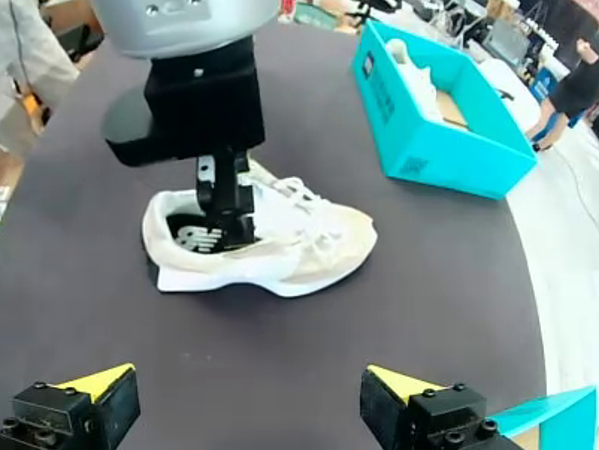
Give an estimate of the distance between the point at (5, 361) and the point at (205, 432). In inches, please. Reply in plain English.
Answer: About 11.4 in apart.
Quick one: how much further out is the point at (344, 11) than the point at (5, 361) (inches)? Reply in plain English.
Answer: Looks like 92.0 in.
Find the real distance, not the image one, between the point at (344, 11) and the point at (384, 220). In inches, please. Reply in plain English.
Answer: About 118.0 in apart.
Let me check the distance from the point at (312, 335) to the point at (268, 440). In inches, please. Reply in plain English.
Answer: About 5.5 in, straight-line.
Let me know the depth of the point at (50, 154). In inches, please. Reply in plain English.
Answer: Close to 16.4 in.
What's the range from the camera to the point at (384, 220) (inches)? Reply in plain English.
Answer: Roughly 19.1 in from the viewpoint.
Check which of the point at (205, 432) and the point at (312, 335) is farther from the camera. Reply in plain English.
Answer: The point at (312, 335) sits farther back.
i need the depth for the point at (268, 440)
In inches, please. Reply in plain English.
Answer: It's 11.6 in away.
